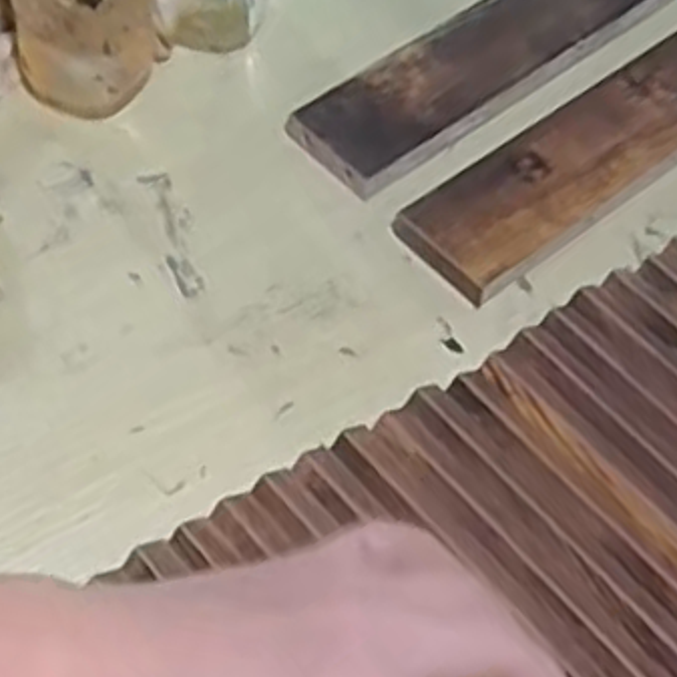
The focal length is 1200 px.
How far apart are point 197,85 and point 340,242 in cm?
13.7

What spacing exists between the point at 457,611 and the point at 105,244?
317mm

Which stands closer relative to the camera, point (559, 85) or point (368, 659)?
point (368, 659)

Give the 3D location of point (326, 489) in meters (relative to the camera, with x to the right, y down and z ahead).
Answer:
(-0.005, 0.057, 0.452)

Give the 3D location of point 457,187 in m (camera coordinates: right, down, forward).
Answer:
(0.059, -0.075, 0.612)

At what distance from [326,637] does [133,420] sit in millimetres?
240

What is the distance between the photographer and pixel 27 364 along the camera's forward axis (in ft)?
1.781

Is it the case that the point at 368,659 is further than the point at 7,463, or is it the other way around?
the point at 7,463

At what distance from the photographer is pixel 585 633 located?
425 mm

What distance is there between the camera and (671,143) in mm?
638

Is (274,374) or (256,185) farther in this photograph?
(256,185)

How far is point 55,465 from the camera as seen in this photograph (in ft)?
1.682

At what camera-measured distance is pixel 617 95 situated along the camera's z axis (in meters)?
0.658

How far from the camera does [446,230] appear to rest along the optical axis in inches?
23.54

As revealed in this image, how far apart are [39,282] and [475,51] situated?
0.274 metres

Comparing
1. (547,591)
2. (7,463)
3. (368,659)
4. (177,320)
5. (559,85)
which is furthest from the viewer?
(559,85)

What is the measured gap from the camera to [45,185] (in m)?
0.611

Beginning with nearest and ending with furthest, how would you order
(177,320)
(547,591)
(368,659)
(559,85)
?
(368,659) < (547,591) < (177,320) < (559,85)

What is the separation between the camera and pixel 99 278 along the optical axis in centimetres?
57.5

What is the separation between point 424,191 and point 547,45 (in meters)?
0.131

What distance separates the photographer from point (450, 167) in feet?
2.043

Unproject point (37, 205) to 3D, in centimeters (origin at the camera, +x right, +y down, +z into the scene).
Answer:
(-15.2, -6.7, 60.3)

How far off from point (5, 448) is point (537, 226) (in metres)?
0.275
